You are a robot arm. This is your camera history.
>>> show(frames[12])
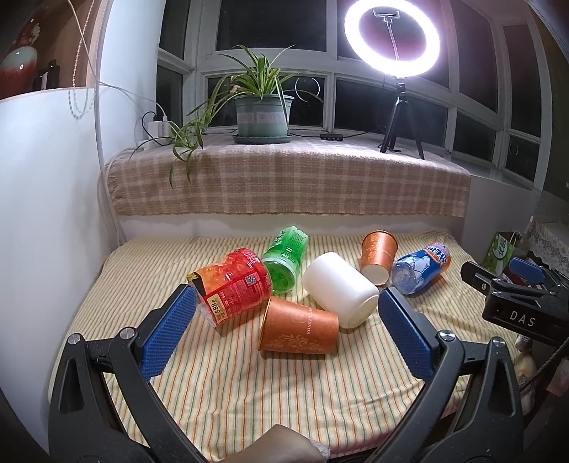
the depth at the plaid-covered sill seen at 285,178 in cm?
Close to 43 centimetres.

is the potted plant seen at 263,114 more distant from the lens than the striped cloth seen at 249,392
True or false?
true

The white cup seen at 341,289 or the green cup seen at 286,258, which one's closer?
The white cup.

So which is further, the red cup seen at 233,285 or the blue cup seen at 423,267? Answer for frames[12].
The blue cup, by depth.

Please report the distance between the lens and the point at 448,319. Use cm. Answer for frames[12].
26 centimetres from the camera.

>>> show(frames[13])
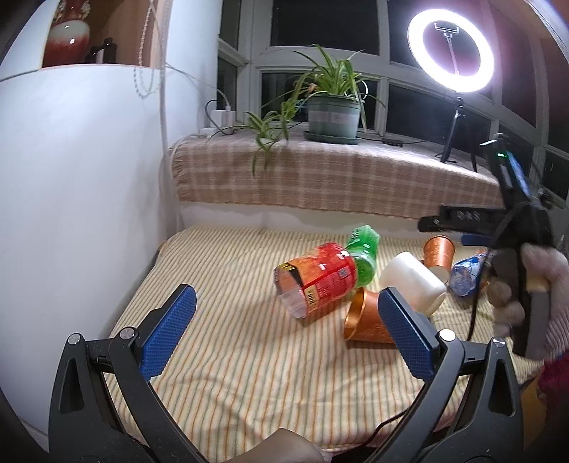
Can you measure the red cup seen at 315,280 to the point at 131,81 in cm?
About 48 centimetres apart.

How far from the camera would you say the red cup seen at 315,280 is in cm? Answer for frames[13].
It's 27 centimetres away.

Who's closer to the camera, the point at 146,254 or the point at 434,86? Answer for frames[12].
the point at 146,254

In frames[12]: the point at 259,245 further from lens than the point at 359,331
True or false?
true

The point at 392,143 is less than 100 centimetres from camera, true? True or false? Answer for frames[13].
true

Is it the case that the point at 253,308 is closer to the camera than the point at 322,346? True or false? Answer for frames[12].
false

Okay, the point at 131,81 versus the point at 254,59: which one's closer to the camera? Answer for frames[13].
The point at 131,81, it seems.

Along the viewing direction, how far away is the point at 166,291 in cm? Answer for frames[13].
Depth: 32 centimetres.

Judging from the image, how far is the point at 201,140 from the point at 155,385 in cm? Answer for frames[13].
Just about 51 centimetres.

